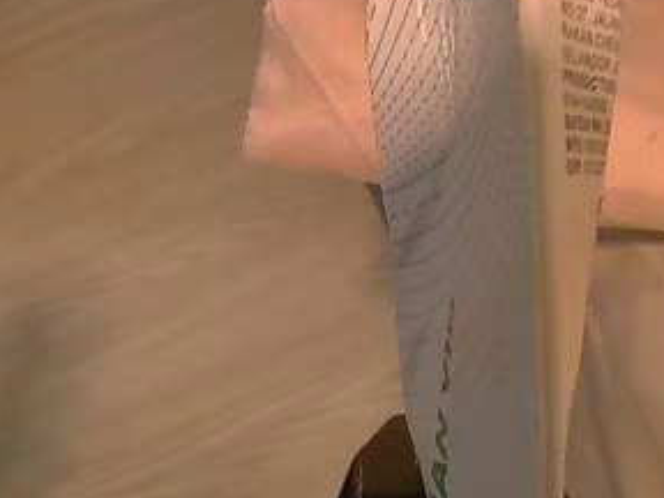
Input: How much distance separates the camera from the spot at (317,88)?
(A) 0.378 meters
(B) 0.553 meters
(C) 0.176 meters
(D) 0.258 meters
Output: D
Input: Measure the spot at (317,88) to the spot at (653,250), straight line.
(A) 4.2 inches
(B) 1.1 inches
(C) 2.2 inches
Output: A
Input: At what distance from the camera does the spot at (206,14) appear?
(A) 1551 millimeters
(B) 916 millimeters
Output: B
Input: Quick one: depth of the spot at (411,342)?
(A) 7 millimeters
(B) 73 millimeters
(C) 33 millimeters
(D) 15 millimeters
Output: B
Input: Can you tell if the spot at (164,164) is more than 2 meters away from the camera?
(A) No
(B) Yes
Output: A
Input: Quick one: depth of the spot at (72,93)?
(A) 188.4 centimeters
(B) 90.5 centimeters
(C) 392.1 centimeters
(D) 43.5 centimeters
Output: B
